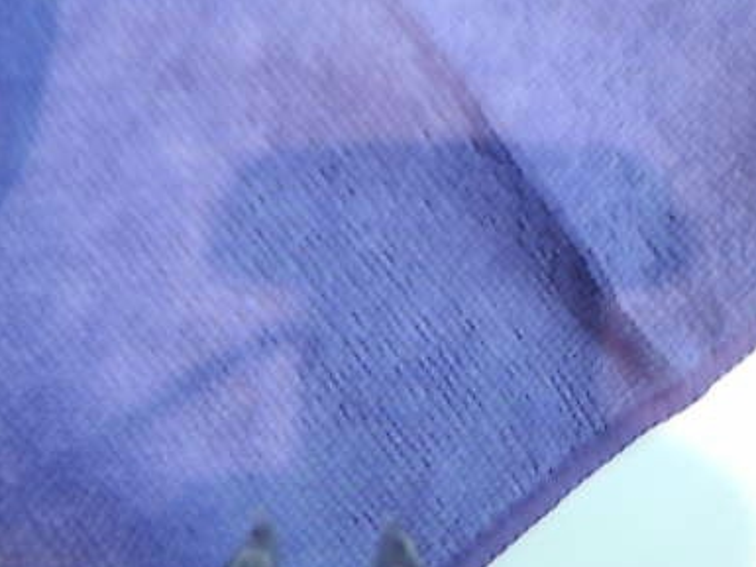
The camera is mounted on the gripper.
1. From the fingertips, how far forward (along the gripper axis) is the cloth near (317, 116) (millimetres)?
89
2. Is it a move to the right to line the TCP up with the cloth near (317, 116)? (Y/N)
N
